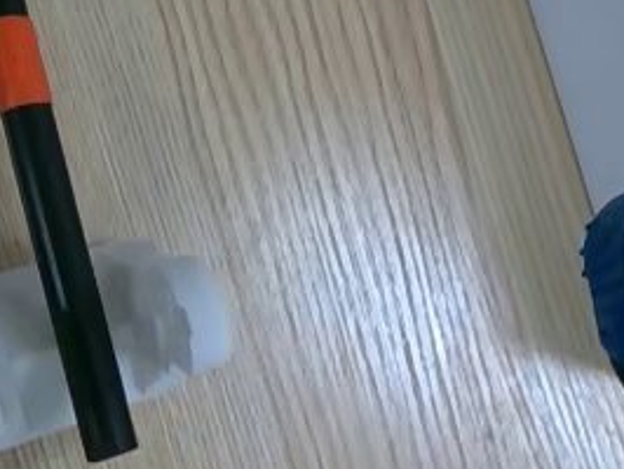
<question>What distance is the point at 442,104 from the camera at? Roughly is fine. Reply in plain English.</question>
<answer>269 mm or so.</answer>
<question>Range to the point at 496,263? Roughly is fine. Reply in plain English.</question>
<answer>It's roughly 271 mm from the lens.</answer>
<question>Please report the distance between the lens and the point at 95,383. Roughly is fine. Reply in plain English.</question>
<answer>199 mm, roughly.</answer>
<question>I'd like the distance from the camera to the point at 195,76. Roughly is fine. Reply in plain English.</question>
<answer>246 mm or so.</answer>
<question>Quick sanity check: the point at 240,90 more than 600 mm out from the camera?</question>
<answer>No</answer>
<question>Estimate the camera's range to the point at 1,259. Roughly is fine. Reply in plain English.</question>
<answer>That's 227 mm.</answer>
